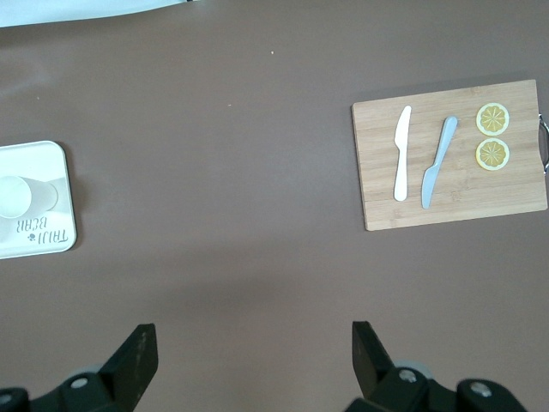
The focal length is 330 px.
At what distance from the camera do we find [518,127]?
59.5 cm

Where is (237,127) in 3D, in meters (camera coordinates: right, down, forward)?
(-0.075, -0.153, 0.636)

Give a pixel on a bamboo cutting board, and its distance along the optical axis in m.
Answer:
(450, 154), 0.603 m

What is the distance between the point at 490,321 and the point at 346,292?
277 mm

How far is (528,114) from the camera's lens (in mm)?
593

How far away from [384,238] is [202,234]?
34.9cm

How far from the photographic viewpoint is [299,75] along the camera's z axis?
627mm

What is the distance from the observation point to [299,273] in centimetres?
64.0

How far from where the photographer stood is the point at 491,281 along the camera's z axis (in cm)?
62.3

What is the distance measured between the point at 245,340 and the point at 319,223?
10.67 inches

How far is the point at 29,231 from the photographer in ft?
2.168

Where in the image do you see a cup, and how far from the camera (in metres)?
[18, 196], 0.597 metres

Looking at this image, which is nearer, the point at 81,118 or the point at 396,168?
the point at 396,168

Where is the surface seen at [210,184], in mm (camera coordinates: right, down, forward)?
(-127, -43, 643)

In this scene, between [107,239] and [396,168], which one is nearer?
[396,168]

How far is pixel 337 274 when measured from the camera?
2.089ft

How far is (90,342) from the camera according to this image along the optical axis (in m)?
0.665

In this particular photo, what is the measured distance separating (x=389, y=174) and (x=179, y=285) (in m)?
0.454
